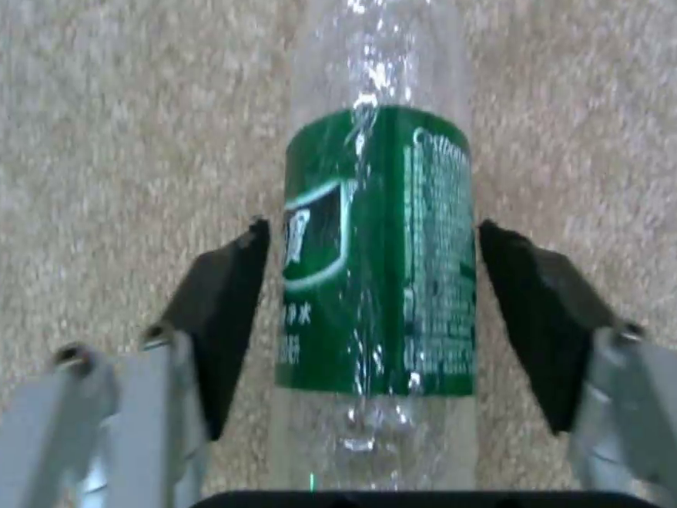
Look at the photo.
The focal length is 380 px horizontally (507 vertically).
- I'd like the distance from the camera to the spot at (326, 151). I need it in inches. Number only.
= 4.1
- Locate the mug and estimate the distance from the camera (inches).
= No mug visible.
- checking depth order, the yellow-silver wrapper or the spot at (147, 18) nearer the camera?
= No yellow-silver wrapper in view.
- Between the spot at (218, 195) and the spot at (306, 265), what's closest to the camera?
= spot at (306, 265)
